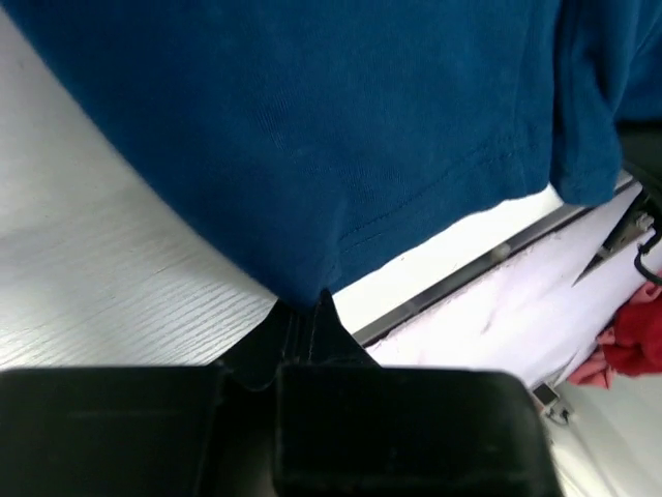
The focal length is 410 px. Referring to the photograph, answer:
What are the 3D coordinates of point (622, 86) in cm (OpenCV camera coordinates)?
(10.4, -5.8, 14.0)

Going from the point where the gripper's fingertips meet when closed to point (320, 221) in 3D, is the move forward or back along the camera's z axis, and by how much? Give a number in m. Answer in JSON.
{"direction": "back", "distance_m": 0.022}

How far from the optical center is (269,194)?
0.113 m

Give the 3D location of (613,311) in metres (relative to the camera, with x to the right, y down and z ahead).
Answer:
(0.412, 0.083, 0.569)

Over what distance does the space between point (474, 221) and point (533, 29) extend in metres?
0.085

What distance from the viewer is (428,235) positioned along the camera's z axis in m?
0.161

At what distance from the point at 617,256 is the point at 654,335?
27.2 centimetres

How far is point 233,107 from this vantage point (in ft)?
0.309

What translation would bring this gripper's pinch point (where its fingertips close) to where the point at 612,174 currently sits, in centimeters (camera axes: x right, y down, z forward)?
(12.1, -4.8, 1.1)

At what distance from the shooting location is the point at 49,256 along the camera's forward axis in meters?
0.091

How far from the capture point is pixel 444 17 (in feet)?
0.349

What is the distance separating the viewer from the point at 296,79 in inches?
3.84

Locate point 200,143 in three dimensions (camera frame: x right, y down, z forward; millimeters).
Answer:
(-29, -26, 95)

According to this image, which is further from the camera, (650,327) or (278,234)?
(650,327)

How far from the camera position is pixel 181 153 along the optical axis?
0.094 meters

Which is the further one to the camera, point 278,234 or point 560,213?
point 560,213

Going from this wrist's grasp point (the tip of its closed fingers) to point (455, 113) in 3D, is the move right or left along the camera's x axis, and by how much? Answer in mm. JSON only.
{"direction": "right", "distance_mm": 48}

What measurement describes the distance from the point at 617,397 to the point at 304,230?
0.863m

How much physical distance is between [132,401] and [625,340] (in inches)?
28.27

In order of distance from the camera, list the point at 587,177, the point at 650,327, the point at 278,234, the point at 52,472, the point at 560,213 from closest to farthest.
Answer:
the point at 52,472 → the point at 278,234 → the point at 587,177 → the point at 560,213 → the point at 650,327

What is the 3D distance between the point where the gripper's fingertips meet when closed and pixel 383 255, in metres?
0.033

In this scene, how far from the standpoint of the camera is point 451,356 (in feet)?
0.969

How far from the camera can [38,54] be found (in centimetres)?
6.8

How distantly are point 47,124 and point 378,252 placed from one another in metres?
0.107

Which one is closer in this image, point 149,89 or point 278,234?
point 149,89

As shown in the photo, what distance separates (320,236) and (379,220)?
2.4 cm

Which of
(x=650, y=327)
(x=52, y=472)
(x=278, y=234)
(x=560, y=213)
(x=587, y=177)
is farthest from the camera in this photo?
(x=650, y=327)
